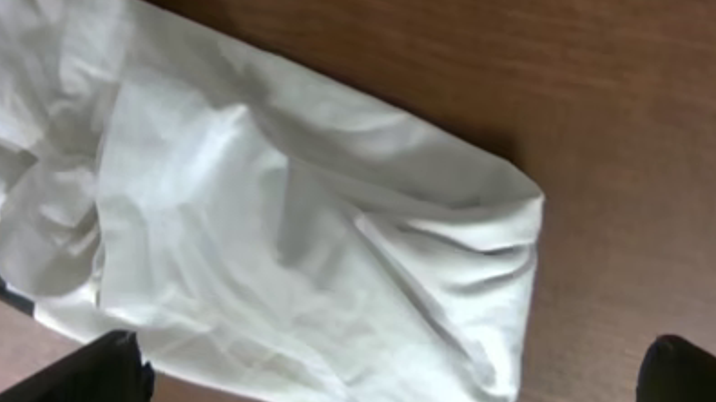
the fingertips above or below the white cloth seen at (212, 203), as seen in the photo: below
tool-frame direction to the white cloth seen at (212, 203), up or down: down
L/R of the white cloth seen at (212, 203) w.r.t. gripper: left
